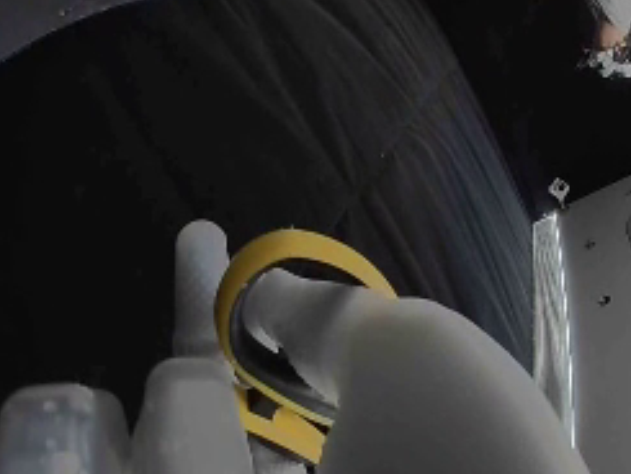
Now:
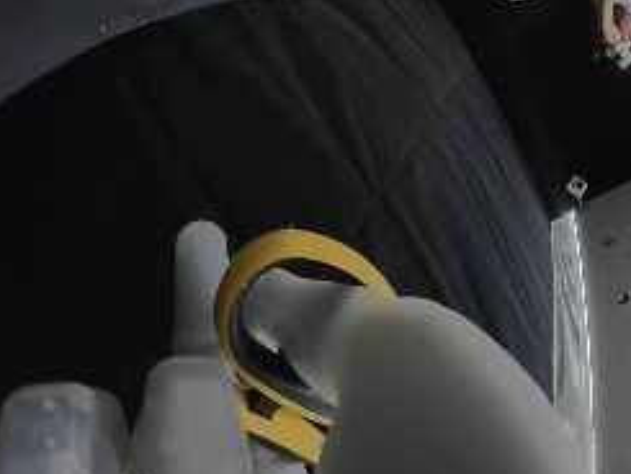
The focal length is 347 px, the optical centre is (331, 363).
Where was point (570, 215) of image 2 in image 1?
[552, 217]
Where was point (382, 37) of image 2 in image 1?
[365, 34]
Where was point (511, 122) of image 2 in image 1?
[494, 124]
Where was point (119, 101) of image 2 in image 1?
[91, 92]
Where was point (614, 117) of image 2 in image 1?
[597, 121]
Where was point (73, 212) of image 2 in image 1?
[40, 205]
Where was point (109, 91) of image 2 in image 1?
[81, 81]
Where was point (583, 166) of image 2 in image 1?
[564, 168]
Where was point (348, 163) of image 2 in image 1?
[327, 159]
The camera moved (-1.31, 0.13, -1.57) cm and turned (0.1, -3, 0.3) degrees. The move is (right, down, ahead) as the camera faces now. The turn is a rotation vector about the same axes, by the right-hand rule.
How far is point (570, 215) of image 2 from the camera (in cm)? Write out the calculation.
Match in image 1: (552, 217)
Lens distortion: too large to triangulate
Estimated depth ~ 221.7 cm
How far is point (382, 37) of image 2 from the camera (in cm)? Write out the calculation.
Match in image 1: (365, 34)
Lens distortion: too large to triangulate
Estimated depth ~ 108.6 cm
